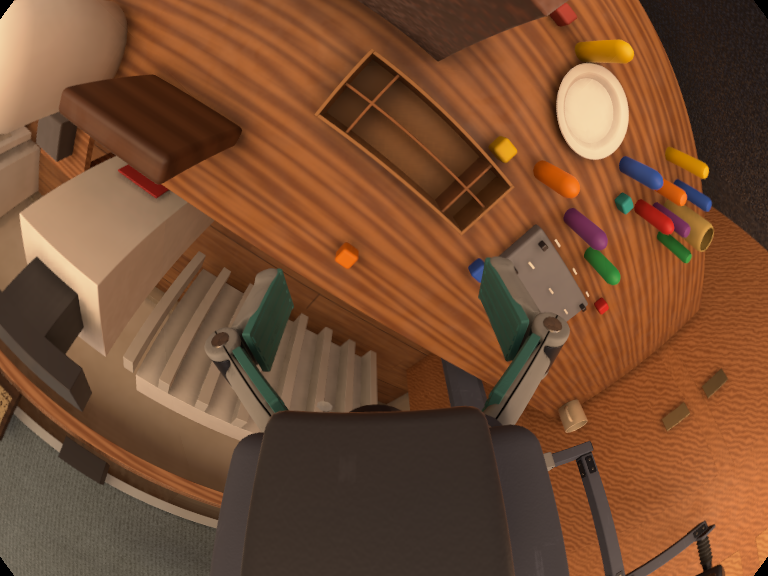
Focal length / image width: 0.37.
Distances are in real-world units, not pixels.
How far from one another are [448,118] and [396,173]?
0.270 feet

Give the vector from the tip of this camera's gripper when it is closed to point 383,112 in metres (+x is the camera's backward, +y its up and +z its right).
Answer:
(-0.112, 0.175, -0.001)

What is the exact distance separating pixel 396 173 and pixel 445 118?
0.084 meters

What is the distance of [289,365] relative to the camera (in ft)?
3.442

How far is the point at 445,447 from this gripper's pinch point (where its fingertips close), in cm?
10.9

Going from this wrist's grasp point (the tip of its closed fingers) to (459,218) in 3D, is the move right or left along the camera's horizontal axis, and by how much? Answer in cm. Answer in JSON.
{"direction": "right", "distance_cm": 9.8}

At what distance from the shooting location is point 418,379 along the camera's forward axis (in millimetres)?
1642

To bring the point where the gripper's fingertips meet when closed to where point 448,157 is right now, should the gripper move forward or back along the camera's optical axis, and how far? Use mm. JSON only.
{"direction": "forward", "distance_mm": 180}

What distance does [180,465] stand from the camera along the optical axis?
0.884 meters

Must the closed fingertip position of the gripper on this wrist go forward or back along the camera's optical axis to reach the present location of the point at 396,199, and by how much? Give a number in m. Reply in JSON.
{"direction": "forward", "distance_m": 0.219}

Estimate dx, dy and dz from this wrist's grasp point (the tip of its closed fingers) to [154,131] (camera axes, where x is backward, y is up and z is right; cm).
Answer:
(-2.3, 13.2, -19.8)

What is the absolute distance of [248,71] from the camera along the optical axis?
23.7cm

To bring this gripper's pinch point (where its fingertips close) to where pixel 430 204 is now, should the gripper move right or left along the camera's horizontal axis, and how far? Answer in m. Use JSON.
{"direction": "right", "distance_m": 0.053}

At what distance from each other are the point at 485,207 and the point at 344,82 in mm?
213

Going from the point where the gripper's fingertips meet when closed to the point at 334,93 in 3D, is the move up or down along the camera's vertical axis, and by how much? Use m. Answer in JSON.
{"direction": "up", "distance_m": 0.188}

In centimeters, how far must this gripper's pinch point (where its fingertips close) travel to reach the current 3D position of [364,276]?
29.6

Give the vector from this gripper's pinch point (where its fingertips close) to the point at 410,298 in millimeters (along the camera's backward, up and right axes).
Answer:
(-324, -20, 43)

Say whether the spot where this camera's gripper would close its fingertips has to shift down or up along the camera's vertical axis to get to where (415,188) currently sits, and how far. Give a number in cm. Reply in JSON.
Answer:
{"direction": "up", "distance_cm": 10.9}

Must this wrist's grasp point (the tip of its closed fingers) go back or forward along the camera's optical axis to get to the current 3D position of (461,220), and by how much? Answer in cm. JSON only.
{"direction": "forward", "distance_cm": 20.9}

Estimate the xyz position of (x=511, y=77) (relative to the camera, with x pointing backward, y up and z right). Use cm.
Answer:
(-25.1, 25.5, 15.4)
